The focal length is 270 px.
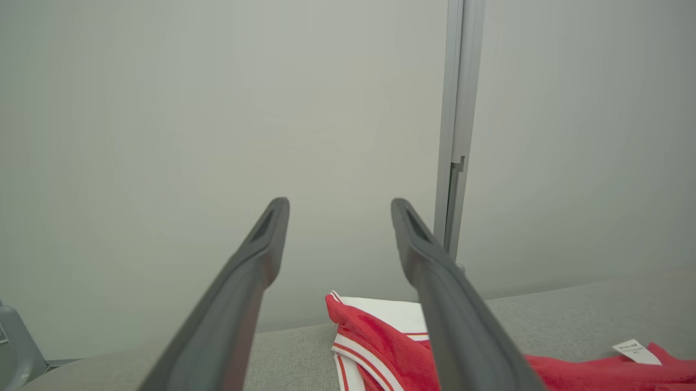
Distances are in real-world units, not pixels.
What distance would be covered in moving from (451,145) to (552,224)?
1.093 ft

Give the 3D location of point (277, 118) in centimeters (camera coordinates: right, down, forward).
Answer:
(-12.8, -12.8, 48.6)

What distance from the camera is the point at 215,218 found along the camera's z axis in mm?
528

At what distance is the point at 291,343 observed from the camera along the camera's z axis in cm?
31.3

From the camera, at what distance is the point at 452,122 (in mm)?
523

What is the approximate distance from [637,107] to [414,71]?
1.687 feet

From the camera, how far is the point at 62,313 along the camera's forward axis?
55.6 centimetres

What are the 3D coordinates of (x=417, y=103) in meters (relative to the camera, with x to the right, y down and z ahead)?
(0.134, -0.161, 0.503)

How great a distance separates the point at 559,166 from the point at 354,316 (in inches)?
22.34

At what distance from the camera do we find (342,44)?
0.461 metres

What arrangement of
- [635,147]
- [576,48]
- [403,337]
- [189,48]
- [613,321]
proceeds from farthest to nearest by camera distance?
[635,147], [576,48], [189,48], [613,321], [403,337]

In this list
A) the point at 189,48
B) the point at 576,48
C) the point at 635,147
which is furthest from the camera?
the point at 635,147

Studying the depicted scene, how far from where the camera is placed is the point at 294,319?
2.018 ft

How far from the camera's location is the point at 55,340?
1.887ft

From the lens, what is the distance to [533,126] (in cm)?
53.9

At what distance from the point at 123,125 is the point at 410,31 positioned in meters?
0.535

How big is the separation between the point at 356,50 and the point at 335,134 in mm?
150

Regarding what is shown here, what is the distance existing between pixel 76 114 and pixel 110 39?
14.6cm

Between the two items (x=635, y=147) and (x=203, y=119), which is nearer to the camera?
(x=203, y=119)

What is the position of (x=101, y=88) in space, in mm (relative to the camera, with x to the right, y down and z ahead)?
(-421, -171, 439)

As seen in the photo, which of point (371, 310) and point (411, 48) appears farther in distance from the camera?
point (411, 48)

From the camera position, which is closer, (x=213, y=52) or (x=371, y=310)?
(x=371, y=310)

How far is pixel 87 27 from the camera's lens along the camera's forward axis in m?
0.410
